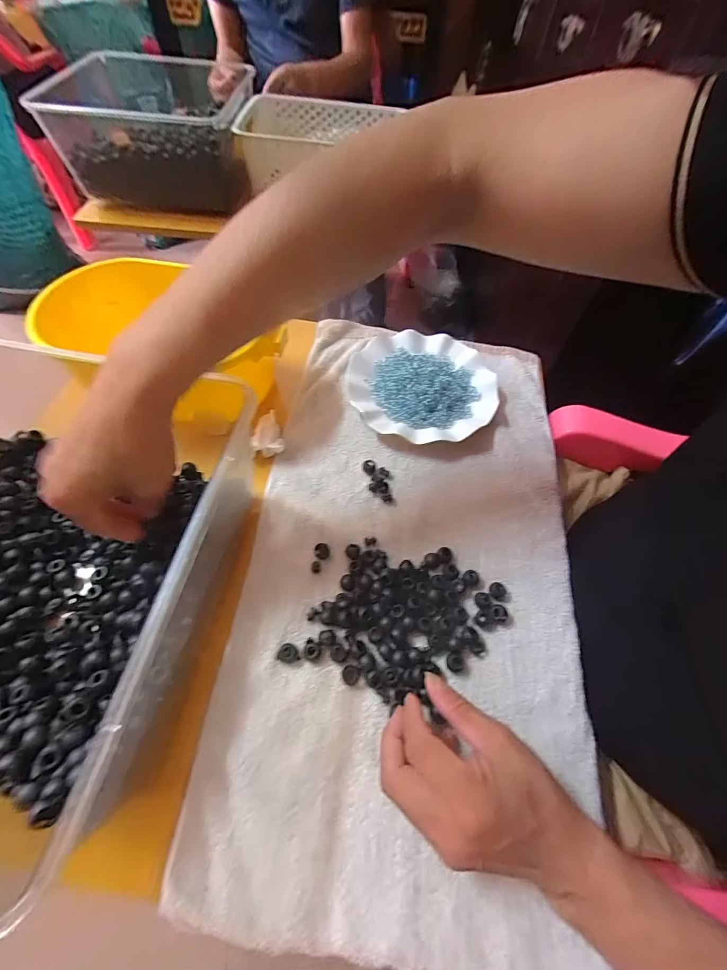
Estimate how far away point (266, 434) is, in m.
0.413
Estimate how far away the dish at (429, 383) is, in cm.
47.6
